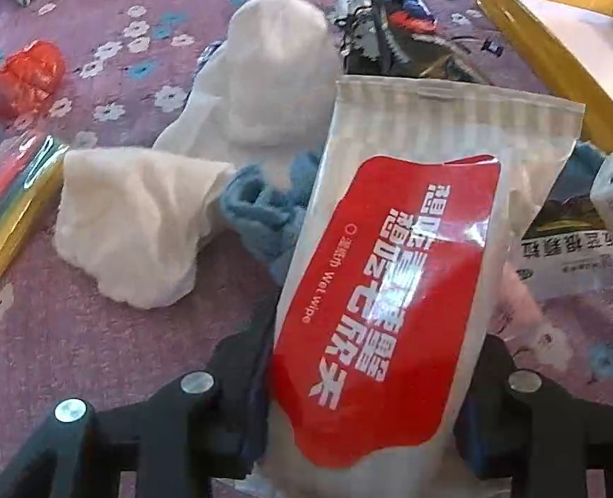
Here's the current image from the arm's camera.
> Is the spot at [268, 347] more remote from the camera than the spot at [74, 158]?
No.
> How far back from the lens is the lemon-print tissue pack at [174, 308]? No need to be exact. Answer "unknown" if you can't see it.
unknown
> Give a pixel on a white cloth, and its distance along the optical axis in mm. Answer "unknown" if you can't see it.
[143, 224], 163 millimeters
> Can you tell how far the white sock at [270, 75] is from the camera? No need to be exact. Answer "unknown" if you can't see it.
Approx. 164 millimeters.
